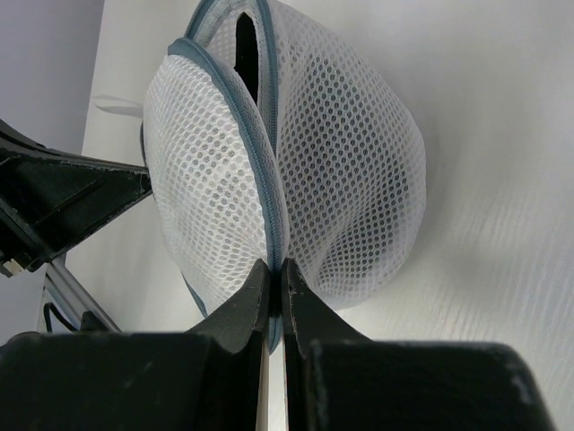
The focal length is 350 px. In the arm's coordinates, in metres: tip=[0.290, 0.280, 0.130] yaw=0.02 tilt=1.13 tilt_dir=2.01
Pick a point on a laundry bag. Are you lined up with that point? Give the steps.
Laundry bag: at (285, 153)
Spot straight below the gripper: (317, 264)
Error right in the image ≈ 0.009 m, after correcting for the viewing angle (in raw pixels, the point is left of the landing spot)
Error up in the image ≈ 0.046 m
Image right, in the arm's axes = (cos(yaw), sin(yaw)) = (cos(0.02), sin(0.02)) = (1.000, 0.020)
Image up, in the arm's axes = (-sin(yaw), cos(yaw)) = (-0.020, 1.000)
Move = error right × image right + error up × image up = 0.009 × (1.000, 0.020) + 0.046 × (-0.020, 1.000) = (0.008, 0.046) m
Target = tip + move = (0.290, 0.280) + (0.008, 0.046) = (0.298, 0.326) m
Length of the move = √(0.008² + 0.046²) = 0.047 m
Lined up (within 0.02 m)? 0.047 ≥ 0.02, so no
